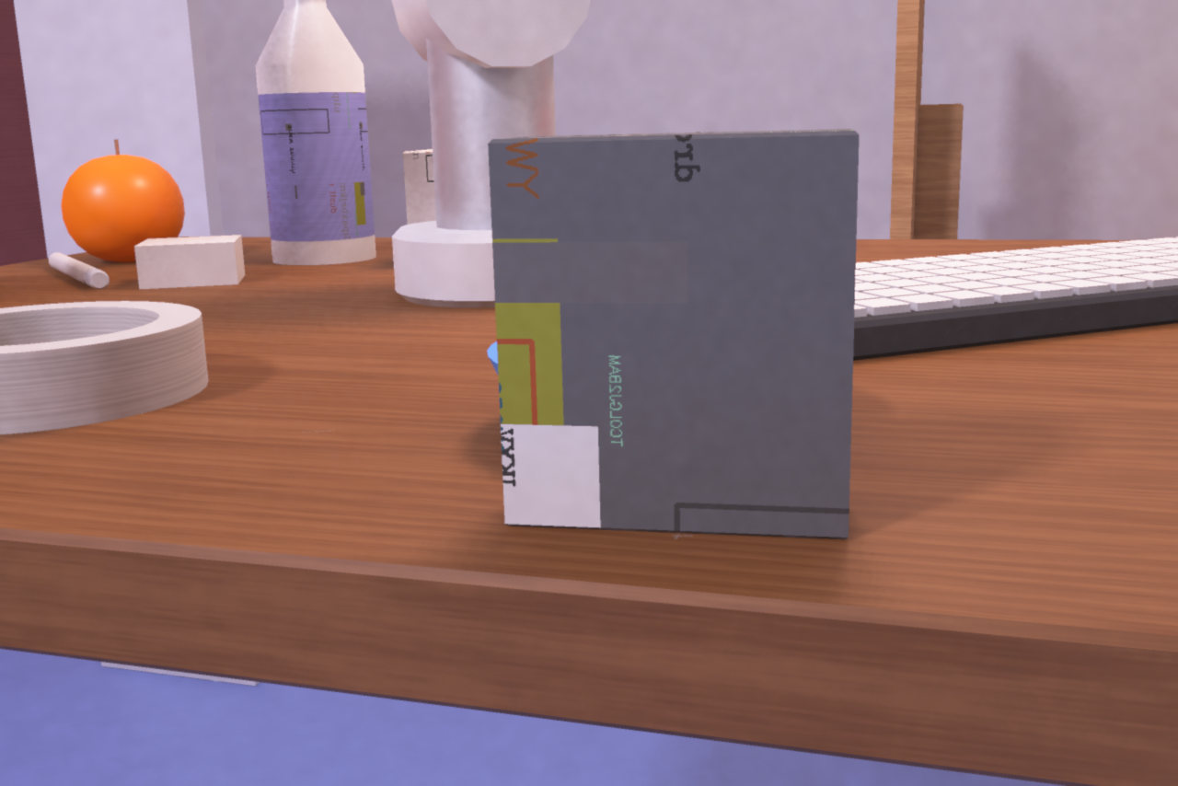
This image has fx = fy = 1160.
The block @ (x=190, y=261) appears at a camera distance of 65.1 cm.
Straight-line distance, the box @ (x=676, y=330) to the block @ (x=190, y=261): 48.4 cm.
The box @ (x=676, y=330) appears at a camera distance of 23.5 cm.
The estimated depth of pixel (x=386, y=274) from the camera is 68.3 cm.
